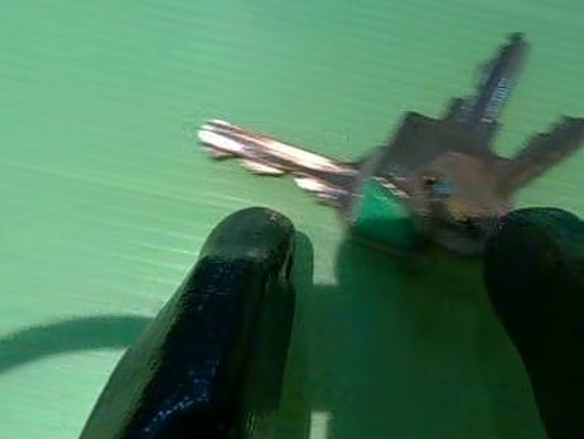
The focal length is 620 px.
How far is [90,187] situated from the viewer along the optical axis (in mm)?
110

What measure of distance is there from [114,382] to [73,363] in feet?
0.113

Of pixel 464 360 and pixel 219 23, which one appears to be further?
pixel 219 23

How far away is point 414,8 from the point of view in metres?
0.121

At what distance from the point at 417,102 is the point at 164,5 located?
0.054m

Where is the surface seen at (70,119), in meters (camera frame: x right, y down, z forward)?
(-0.040, -0.018, 0.114)

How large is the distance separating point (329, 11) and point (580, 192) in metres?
0.060

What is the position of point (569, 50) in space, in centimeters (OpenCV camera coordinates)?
(5.6, -3.4, 11.7)

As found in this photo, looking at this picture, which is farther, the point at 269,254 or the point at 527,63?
the point at 527,63

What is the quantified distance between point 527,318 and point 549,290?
11 millimetres

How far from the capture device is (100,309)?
10.3 cm

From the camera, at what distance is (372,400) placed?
98 millimetres

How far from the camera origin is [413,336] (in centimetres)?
10.2

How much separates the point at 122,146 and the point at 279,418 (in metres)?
0.055

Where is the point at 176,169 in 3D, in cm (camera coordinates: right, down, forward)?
(-2.0, -0.9, 11.1)

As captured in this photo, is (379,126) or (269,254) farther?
(379,126)

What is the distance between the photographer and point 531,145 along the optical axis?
110mm

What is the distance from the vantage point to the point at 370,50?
0.118 meters

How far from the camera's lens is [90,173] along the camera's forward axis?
0.364 feet

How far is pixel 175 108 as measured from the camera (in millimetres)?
115

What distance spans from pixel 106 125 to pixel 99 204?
15 millimetres
